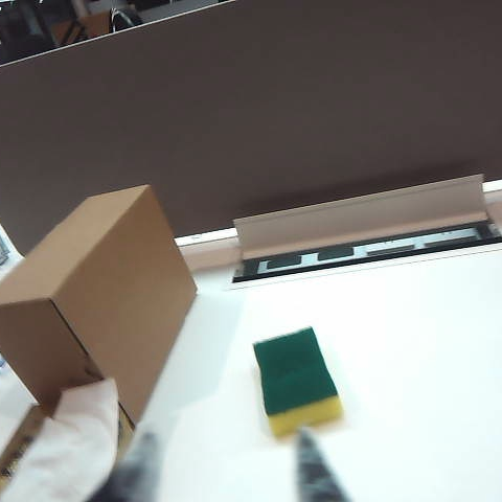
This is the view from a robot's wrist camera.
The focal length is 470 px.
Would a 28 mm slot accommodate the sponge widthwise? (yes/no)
no

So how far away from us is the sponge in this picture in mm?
About 460 mm from the camera.

